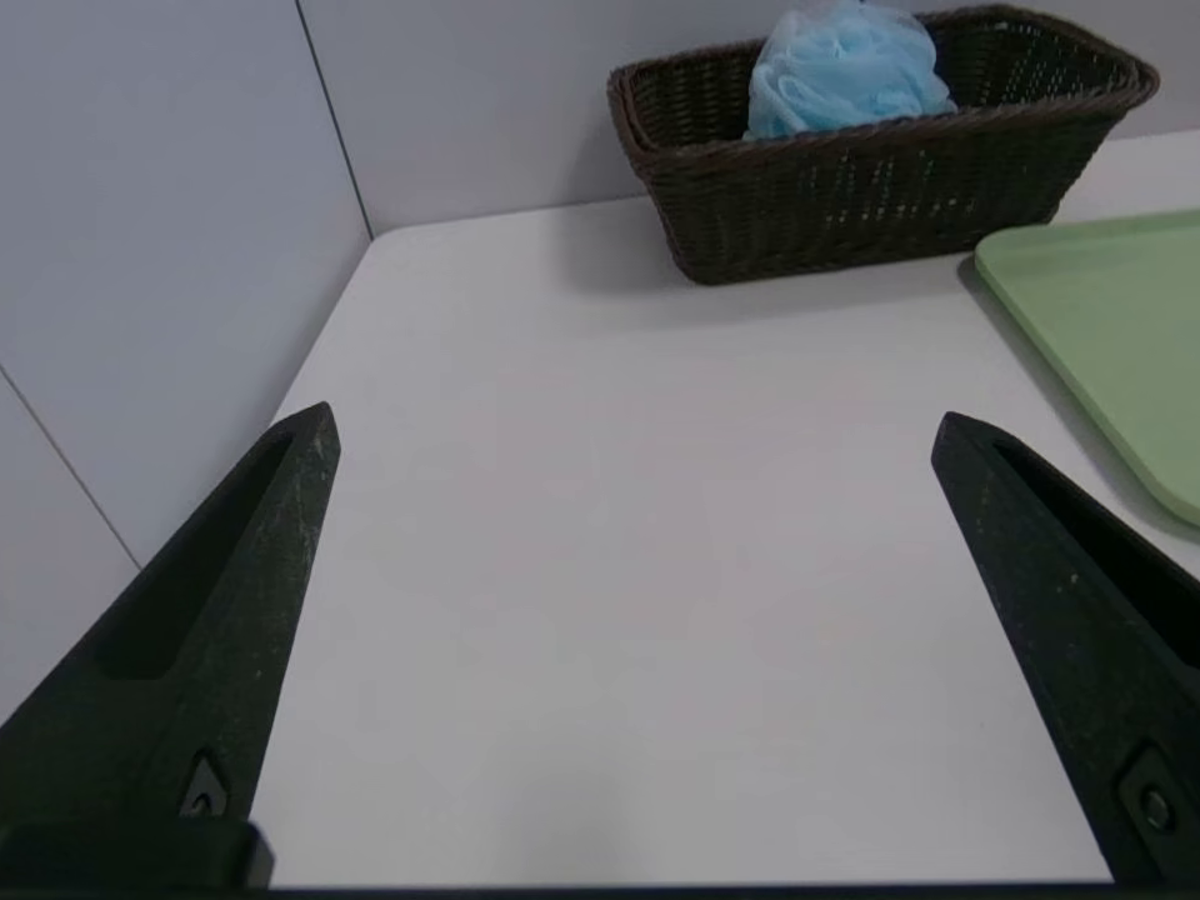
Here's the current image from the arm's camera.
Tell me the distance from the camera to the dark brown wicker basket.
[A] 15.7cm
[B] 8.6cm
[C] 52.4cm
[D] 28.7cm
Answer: C
